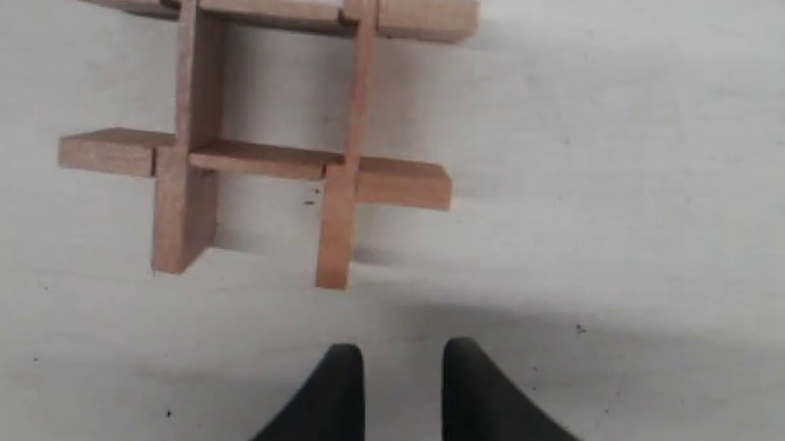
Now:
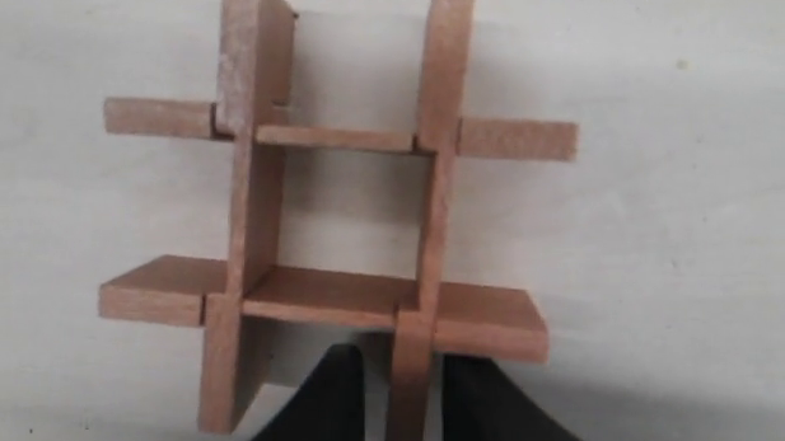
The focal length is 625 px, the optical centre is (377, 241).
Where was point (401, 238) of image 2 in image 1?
[331, 117]
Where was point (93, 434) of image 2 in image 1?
[55, 291]
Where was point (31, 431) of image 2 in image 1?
out of view
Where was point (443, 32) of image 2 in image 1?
out of view
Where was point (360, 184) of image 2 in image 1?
[295, 66]
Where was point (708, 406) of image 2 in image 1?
[587, 265]
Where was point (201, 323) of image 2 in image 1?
[152, 174]
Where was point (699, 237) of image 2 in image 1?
[584, 118]
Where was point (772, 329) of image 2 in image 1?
[642, 200]
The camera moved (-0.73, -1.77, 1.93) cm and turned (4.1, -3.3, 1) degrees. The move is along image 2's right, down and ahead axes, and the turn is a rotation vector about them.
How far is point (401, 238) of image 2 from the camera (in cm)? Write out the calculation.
Same point in image 1: (331, 117)
Lens distortion: small
Without the rotation = (331, 117) rotated by (-4.1, 3.3, -1) degrees = (366, 164)
Disparity in y = 164 - 238 = -74 px
Pixels from centre = 164 - 241 = -77 px
Depth = (focal length · move down - pixels from centre · move ahead) / disparity = (625 · (-1.77) - (-77) · 1.93) / (-74) = (-1106.25 - (-148.61)) / (-74) = -957.64 / (-74) = 12.9 cm
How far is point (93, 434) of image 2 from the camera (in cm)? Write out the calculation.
Same point in image 1: (55, 291)
Lens distortion: small
Without the rotation = (55, 291) rotated by (-4.1, 3.3, -1) degrees = (98, 340)
Disparity in y = 340 - 434 = -94 px
Pixels from centre = 340 - 241 = 99 px
Depth = (focal length · move down - pixels from centre · move ahead) / disparity = (625 · (-1.77) - 99 · 1.93) / (-94) = (-1106.25 - 191.07) / (-94) = -1297.32 / (-94) = 13.8 cm
